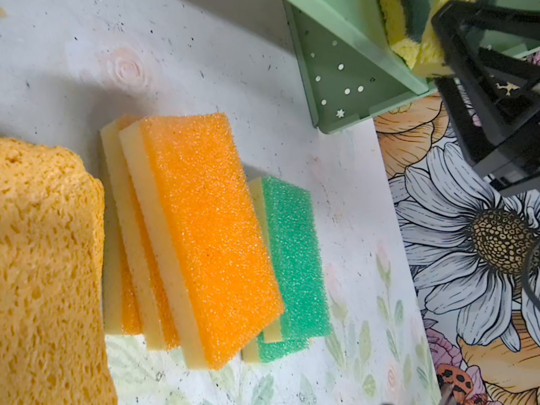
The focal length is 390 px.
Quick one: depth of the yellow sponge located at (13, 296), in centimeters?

10.9

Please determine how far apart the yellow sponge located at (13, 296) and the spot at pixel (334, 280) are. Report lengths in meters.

0.389

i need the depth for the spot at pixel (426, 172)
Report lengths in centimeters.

78.9

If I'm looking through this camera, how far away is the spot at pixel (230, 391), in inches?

10.9

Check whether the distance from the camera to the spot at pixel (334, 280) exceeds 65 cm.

no

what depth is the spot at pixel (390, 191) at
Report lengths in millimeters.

740

